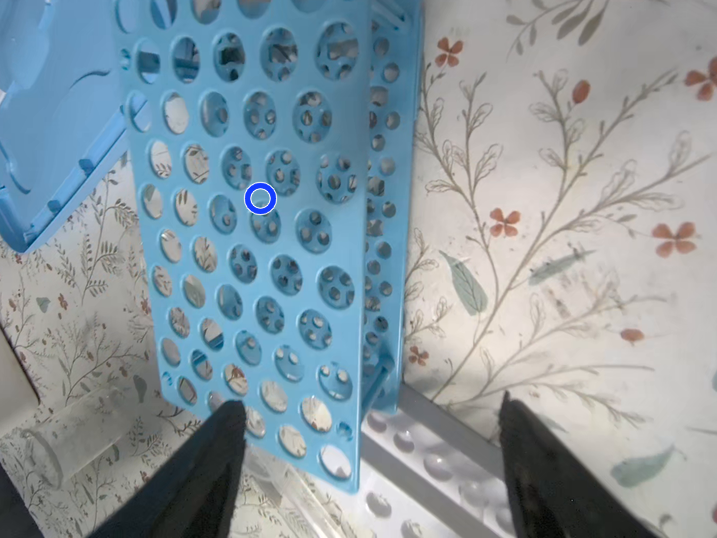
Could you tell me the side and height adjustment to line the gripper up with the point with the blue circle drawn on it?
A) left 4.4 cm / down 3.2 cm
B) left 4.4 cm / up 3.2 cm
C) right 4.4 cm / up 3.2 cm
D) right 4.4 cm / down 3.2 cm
B)
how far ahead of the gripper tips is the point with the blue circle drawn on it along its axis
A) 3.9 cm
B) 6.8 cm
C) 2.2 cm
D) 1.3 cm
B)
